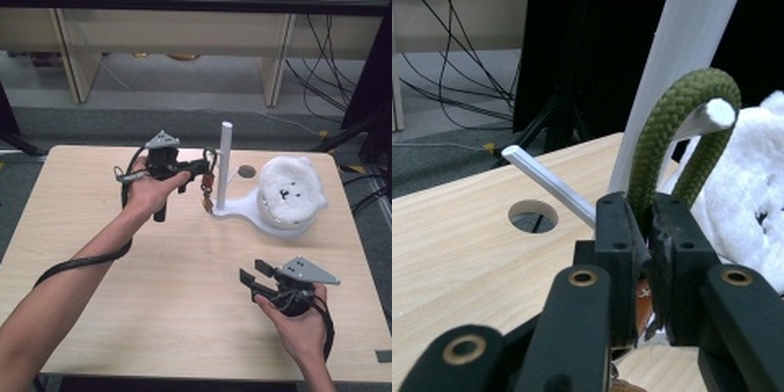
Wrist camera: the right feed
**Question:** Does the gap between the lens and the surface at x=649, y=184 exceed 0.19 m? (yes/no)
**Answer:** no

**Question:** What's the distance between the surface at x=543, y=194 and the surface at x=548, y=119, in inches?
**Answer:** 45 in

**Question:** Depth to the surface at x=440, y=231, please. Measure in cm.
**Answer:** 32 cm

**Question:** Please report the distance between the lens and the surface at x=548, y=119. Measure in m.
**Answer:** 1.48 m

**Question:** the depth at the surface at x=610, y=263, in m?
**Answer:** 0.08 m

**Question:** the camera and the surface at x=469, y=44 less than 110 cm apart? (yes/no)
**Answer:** no

